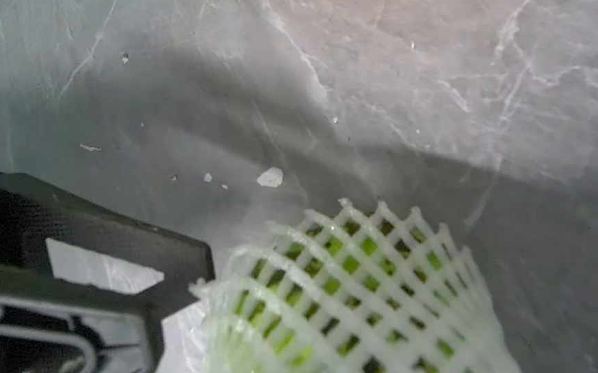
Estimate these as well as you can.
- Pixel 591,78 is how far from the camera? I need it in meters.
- Roughly 0.148 m.
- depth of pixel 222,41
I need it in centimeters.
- Roughly 22.8 cm.
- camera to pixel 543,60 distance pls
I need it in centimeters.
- Roughly 15.6 cm.
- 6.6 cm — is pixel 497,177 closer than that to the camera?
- No.
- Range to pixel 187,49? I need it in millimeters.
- Roughly 239 mm.
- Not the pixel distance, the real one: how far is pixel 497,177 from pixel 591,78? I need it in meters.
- Roughly 0.042 m.
